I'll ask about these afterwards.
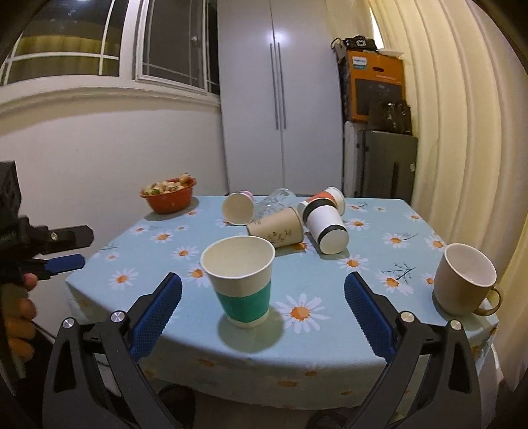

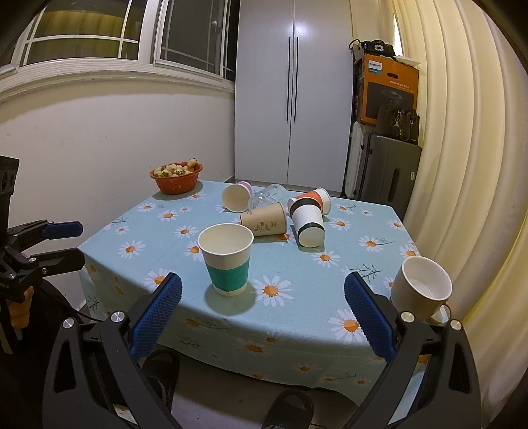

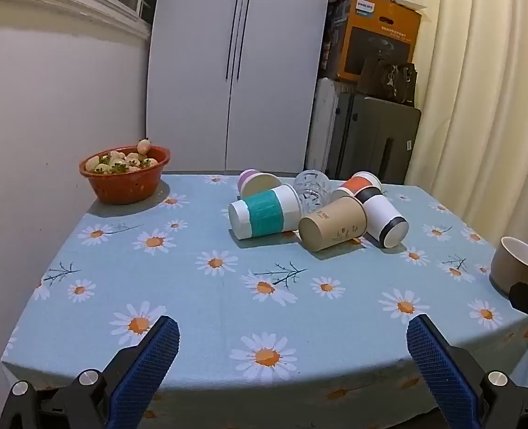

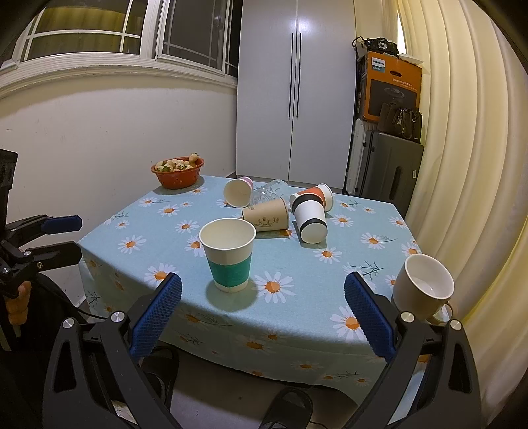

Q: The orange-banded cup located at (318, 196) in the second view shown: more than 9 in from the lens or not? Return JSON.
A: {"result": true}
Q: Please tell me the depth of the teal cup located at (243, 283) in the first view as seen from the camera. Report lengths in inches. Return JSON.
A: {"result_in": 6.9}
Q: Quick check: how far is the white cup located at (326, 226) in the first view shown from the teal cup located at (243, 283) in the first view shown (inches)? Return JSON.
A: {"result_in": 7.7}
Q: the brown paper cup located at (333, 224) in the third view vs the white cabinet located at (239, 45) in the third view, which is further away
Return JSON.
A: {"result": "white cabinet"}
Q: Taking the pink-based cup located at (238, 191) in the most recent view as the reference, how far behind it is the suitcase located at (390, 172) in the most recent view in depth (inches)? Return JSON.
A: {"result_in": 21.2}
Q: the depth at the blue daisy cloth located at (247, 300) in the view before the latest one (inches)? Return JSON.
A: {"result_in": 12.1}
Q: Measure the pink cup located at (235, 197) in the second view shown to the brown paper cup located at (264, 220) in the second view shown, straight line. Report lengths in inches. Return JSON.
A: {"result_in": 5.8}
